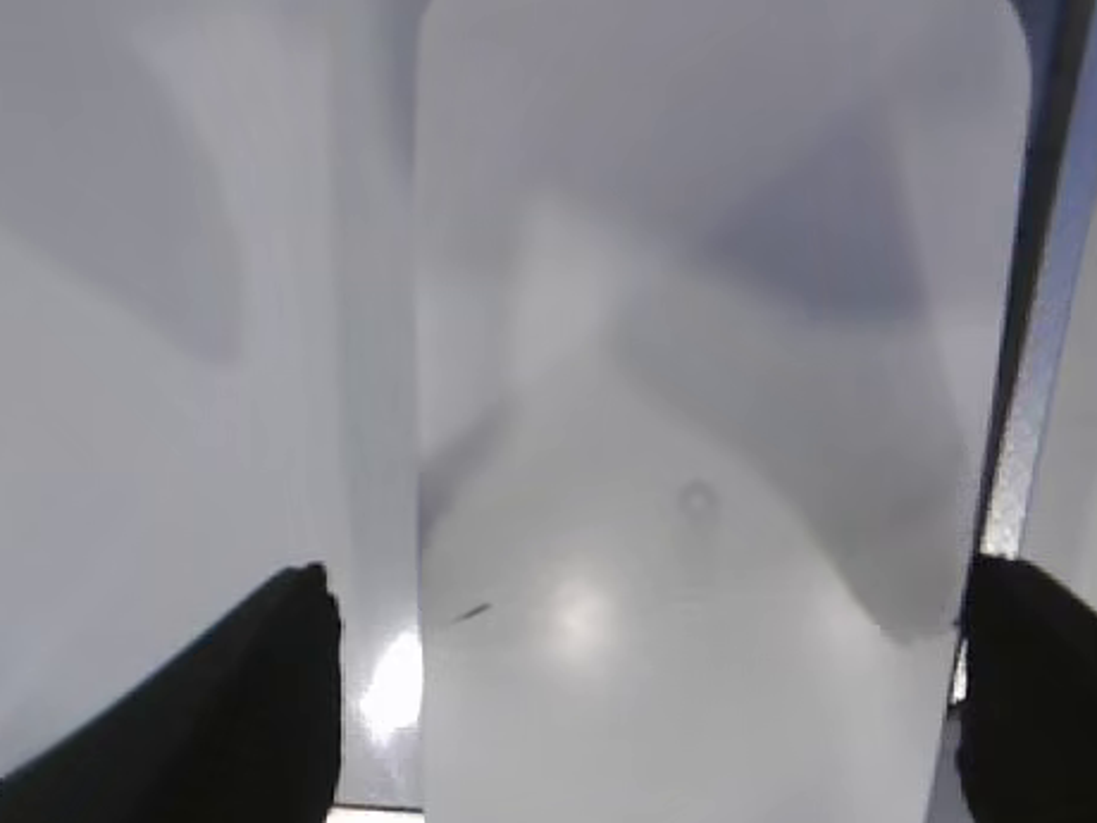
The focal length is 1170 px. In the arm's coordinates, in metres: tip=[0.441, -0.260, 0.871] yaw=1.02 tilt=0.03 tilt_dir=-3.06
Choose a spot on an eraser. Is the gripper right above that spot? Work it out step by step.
Eraser: pixel (711, 437)
Going straight down, the gripper lands at: (645, 591)
Offset right in the image: about 0.007 m
Offset up in the image: about 0.019 m
Image right, in the arm's axes = (cos(yaw), sin(yaw)) = (cos(1.02), sin(1.02)) = (0.523, 0.852)
Image up, in the arm's axes = (-sin(yaw), cos(yaw)) = (-0.852, 0.523)
Move = offset right * image right + offset up * image up = 0.007 * (0.523, 0.852) + 0.019 * (-0.852, 0.523) = (-0.013, 0.016) m
New position = tip + move = (0.441, -0.260) + (-0.013, 0.016) = (0.428, -0.244) m
Length of the move = sqrt((-0.013)^2 + 0.016^2) = 0.021 m
Lined up (within 0.02 m)? 0.021 >= 0.02, so no
